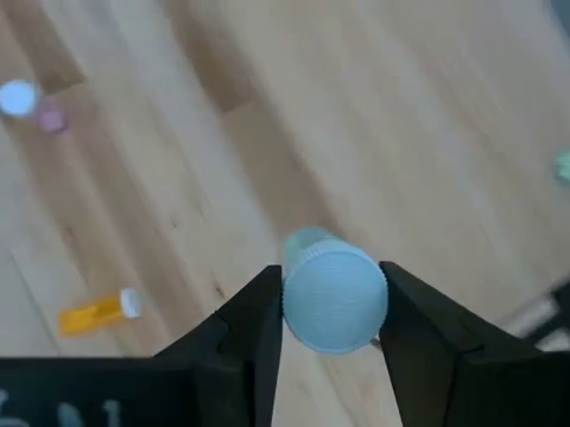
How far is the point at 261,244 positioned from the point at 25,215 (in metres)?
0.214

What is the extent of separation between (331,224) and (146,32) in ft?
0.831

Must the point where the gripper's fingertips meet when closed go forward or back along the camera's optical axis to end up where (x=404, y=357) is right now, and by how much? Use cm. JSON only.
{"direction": "back", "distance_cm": 2.8}

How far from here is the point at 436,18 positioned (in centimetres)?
39.6

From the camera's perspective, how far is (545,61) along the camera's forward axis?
412mm

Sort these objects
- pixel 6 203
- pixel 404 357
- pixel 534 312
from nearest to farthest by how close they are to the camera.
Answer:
pixel 404 357, pixel 6 203, pixel 534 312

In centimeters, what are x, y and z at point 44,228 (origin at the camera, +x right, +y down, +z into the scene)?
(-21.7, 1.3, 34.4)

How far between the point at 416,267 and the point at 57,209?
34.4cm

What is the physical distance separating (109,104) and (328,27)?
224 mm

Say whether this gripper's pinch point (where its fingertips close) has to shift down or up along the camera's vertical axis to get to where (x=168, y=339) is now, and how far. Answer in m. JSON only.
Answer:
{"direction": "down", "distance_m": 0.097}

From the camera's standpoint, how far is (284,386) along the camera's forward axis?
1.185 feet

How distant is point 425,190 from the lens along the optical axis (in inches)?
15.24

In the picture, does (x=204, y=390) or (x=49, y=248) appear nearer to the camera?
(x=204, y=390)

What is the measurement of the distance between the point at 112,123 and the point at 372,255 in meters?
0.276

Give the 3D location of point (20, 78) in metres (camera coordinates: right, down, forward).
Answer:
(-0.240, -0.123, 0.347)

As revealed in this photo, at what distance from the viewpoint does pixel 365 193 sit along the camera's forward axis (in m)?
0.379

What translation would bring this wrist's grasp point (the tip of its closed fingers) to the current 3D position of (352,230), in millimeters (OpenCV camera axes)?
(55, -2, 267)

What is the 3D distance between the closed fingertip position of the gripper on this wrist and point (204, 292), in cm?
26.8

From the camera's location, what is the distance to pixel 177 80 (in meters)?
0.363

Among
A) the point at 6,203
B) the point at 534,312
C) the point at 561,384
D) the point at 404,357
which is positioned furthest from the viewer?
the point at 534,312

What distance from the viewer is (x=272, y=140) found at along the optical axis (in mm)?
371

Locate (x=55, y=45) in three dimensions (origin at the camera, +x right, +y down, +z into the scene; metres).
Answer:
(-0.211, -0.155, 0.352)

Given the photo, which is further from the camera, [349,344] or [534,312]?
[534,312]

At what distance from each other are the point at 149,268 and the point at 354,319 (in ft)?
0.974

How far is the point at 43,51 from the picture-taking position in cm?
35.0

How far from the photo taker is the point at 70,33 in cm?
35.4

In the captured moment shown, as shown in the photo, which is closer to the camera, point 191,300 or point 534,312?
point 191,300
